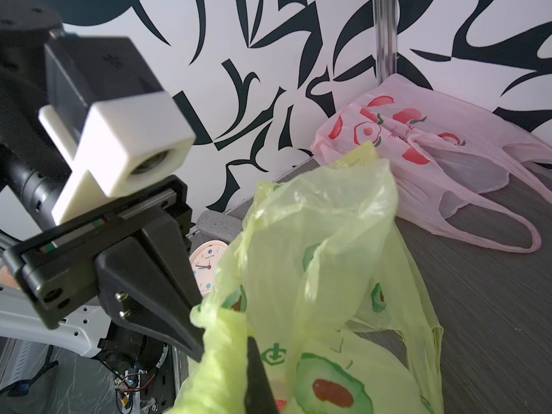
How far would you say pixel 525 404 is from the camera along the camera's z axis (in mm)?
309

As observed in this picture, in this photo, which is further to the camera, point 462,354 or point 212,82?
point 212,82

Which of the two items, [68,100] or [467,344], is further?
[467,344]

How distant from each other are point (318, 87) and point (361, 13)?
0.529 ft

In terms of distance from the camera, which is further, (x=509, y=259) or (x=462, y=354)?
(x=509, y=259)

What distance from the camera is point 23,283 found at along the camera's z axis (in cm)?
10.2

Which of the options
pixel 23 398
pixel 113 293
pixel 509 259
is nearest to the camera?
pixel 113 293

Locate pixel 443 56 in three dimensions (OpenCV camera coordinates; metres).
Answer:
(0.330, -0.281, 0.539)

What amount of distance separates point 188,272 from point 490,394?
391mm

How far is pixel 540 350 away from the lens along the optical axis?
33.1 centimetres

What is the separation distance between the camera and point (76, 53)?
0.075 m

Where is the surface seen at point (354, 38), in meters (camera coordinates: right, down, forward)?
(0.181, -0.371, 0.610)

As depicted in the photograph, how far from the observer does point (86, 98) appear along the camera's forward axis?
0.073 metres

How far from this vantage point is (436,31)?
525 mm

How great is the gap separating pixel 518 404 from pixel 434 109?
0.474 meters

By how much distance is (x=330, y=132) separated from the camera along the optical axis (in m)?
0.640

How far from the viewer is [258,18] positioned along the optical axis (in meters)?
0.502

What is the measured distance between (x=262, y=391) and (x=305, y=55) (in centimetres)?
64.2

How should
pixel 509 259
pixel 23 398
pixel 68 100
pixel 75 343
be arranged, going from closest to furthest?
1. pixel 68 100
2. pixel 75 343
3. pixel 509 259
4. pixel 23 398

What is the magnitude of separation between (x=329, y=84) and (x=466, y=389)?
1.974ft

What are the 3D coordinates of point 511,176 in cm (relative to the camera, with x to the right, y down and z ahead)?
(38.6, -4.8, 46.0)

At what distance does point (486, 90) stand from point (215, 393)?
2.094ft

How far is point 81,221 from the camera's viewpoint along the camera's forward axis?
12.1cm
